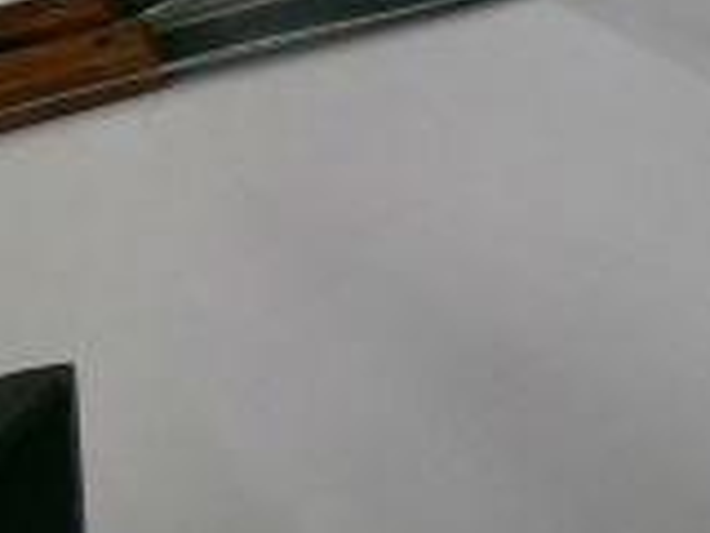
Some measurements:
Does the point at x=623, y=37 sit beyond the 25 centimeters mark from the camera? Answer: no
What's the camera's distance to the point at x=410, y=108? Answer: 18.5 centimeters
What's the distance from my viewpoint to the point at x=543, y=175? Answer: 16.9 centimeters
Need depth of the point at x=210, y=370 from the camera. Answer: 14.8 centimeters
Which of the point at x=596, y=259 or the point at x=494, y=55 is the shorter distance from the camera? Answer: the point at x=596, y=259
